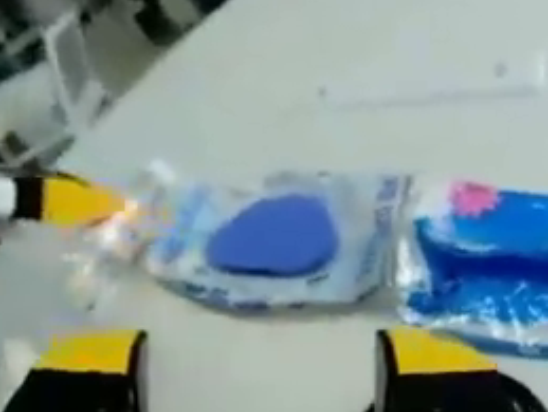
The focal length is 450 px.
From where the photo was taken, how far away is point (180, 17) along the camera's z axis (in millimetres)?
4077

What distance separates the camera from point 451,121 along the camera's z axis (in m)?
0.35

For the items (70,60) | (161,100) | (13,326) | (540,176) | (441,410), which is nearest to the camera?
(441,410)

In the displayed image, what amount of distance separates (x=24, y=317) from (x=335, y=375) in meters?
0.36

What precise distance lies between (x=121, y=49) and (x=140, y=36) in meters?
0.24

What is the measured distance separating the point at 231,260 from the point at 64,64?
4.470 feet

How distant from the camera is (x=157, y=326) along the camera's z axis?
33.8cm

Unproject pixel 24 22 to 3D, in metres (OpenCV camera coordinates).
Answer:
(-2.833, -1.993, 4.177)

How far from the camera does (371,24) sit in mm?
552

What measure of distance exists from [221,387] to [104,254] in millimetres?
174

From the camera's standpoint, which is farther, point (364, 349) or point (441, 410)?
point (364, 349)

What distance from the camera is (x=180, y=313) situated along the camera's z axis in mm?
339

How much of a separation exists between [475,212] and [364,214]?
76 mm

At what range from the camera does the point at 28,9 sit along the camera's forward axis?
413.9cm

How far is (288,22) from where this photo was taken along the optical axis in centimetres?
69.9

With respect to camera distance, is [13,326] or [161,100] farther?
[161,100]

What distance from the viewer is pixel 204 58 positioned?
77.0cm

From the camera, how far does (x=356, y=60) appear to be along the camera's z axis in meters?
0.50

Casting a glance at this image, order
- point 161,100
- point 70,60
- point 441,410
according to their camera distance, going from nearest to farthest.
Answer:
point 441,410 → point 161,100 → point 70,60

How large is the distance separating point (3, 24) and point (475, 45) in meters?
5.21

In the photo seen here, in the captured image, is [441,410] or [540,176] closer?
[441,410]

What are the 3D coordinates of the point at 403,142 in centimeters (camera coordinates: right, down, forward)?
(10.8, -5.1, 36.2)

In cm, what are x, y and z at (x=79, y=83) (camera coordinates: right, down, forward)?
(-74.0, -44.9, 153.9)
